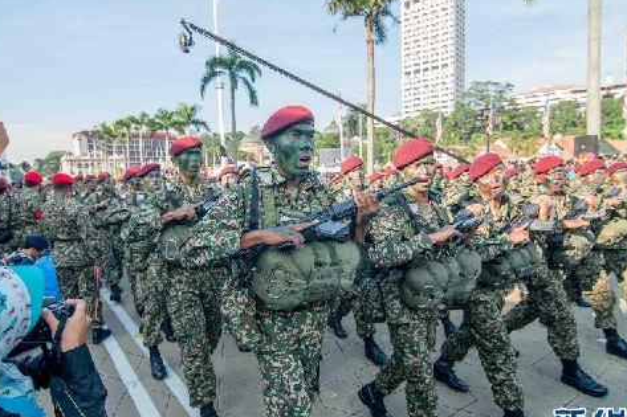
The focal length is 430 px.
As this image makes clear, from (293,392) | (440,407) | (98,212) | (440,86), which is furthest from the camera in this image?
(440,86)

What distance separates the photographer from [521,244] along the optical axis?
13.1 ft

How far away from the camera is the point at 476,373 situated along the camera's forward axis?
4.51 meters

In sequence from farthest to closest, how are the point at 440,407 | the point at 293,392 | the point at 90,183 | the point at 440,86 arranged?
the point at 440,86 → the point at 90,183 → the point at 440,407 → the point at 293,392

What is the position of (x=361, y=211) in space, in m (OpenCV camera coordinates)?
(0.32, 0.02, 2.94)

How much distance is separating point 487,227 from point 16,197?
7.76m

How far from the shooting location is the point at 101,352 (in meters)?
5.32

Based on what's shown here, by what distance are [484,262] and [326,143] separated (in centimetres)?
7200

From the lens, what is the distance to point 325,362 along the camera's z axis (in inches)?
195

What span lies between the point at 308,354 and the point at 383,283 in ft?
2.59

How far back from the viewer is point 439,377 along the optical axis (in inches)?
170

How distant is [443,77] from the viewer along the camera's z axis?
30734 millimetres

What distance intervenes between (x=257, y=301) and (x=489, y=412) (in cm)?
249

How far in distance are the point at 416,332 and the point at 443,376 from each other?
1.55m

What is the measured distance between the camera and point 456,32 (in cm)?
1134

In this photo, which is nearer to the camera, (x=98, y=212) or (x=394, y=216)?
(x=394, y=216)

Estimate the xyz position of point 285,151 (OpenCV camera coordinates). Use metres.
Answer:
(-0.19, -0.39, 2.89)

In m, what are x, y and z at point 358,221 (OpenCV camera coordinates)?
(0.31, 0.10, 3.02)

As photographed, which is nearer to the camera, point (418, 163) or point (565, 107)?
point (418, 163)

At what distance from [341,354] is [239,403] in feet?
5.17

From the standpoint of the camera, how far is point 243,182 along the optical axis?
3.00 metres

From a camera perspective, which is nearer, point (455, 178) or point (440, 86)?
point (455, 178)

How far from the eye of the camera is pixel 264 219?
2.82 m
